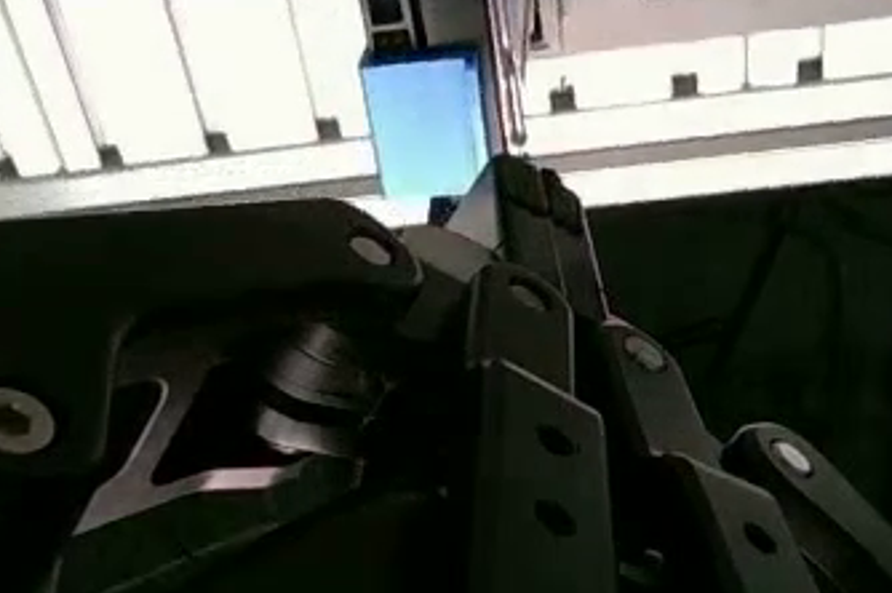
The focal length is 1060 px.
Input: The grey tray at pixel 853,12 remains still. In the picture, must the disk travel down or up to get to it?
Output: up
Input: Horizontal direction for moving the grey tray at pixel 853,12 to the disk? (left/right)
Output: left
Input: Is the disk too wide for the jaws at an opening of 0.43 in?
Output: Yes
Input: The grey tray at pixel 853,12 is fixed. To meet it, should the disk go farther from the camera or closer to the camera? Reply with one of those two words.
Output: farther
